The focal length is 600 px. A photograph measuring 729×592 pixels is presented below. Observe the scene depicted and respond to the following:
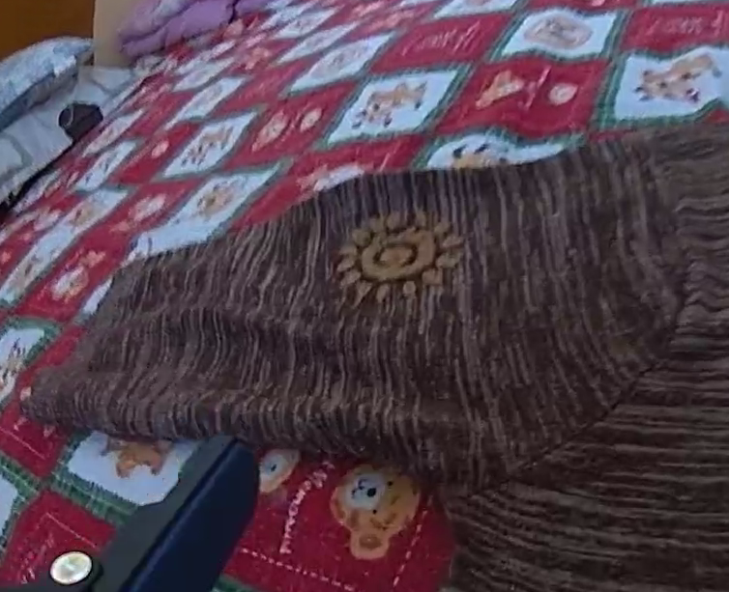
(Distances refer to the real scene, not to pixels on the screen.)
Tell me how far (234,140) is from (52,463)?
0.306m

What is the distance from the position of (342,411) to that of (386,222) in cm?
11.0

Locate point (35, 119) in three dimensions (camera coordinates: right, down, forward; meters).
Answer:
(-0.497, -0.243, 0.743)

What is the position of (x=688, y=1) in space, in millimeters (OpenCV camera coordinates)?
(236, -227, 358)

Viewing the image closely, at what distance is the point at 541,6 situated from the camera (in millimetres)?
433

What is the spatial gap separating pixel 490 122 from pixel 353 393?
18.8cm

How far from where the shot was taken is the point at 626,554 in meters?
0.126

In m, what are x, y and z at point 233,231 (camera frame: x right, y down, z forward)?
(-0.077, -0.036, 0.336)

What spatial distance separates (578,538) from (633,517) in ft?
0.050

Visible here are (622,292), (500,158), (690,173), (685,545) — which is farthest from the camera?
(500,158)

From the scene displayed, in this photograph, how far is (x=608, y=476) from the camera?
14.2cm

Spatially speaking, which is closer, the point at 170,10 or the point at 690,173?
the point at 690,173

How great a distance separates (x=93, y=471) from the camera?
22.7 centimetres

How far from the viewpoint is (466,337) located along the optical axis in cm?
20.3

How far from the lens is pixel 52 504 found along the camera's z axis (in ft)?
0.733

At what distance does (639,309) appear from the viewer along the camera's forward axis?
0.174 m

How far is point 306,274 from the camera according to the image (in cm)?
26.8

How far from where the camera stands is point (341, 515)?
6.87 inches

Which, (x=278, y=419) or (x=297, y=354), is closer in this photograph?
(x=278, y=419)

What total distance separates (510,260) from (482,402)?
66 mm

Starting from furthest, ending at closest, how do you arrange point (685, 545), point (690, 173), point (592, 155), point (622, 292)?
point (592, 155), point (690, 173), point (622, 292), point (685, 545)

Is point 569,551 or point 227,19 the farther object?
point 227,19

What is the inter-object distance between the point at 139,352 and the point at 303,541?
5.61 inches
